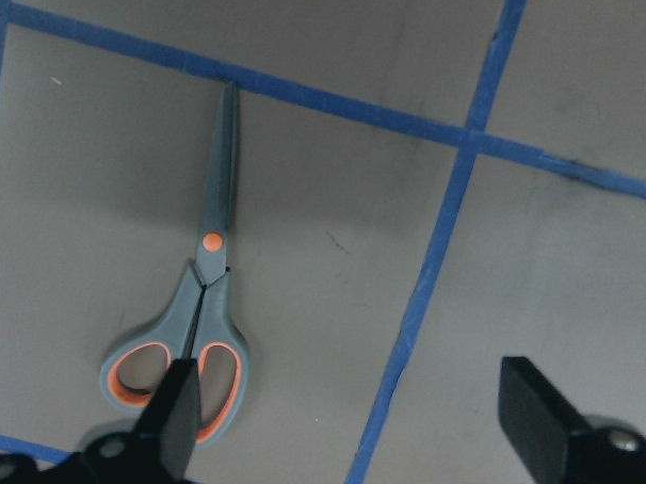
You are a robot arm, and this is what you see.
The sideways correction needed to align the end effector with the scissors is 7.4 cm to the left.
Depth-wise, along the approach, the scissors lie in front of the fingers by 10.9 cm.
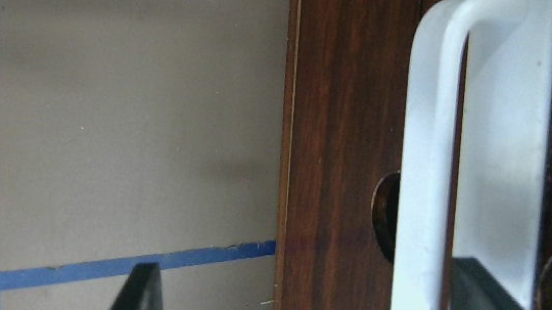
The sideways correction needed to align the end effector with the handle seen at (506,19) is 5.8 cm to the right.
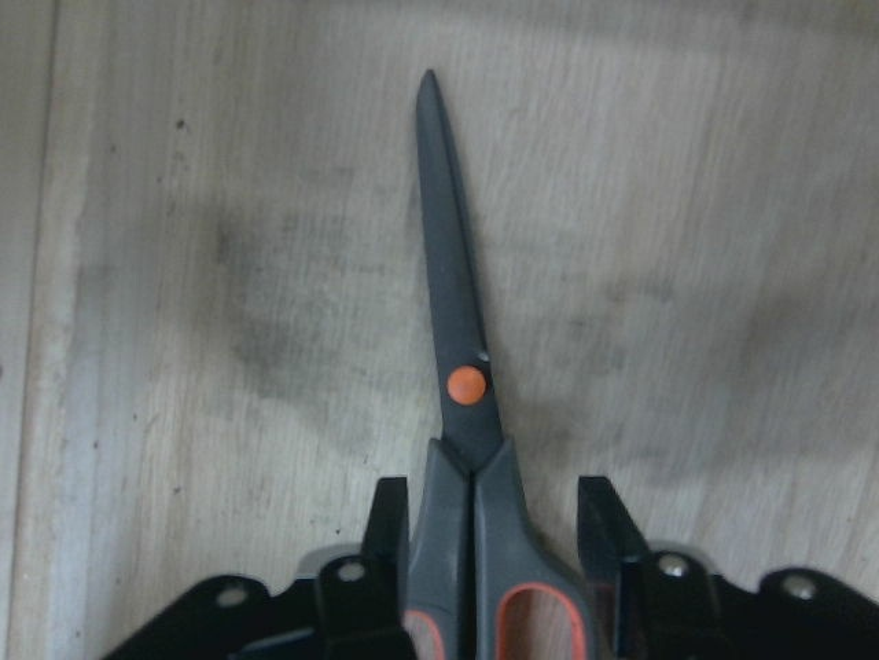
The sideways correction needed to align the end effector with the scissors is 0.4 cm to the left.
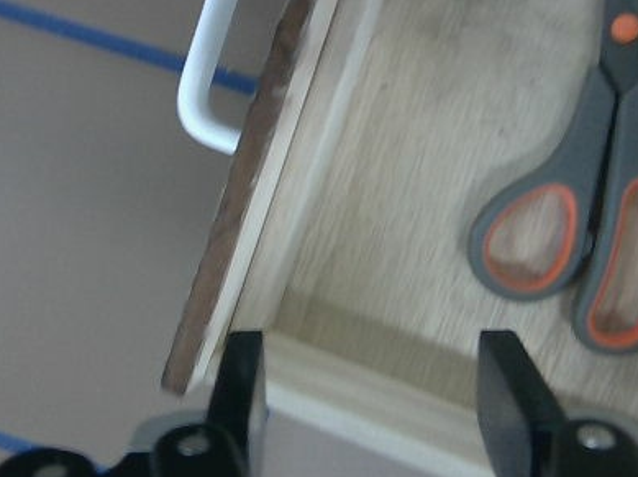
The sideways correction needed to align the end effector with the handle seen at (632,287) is 10.5 cm to the right.
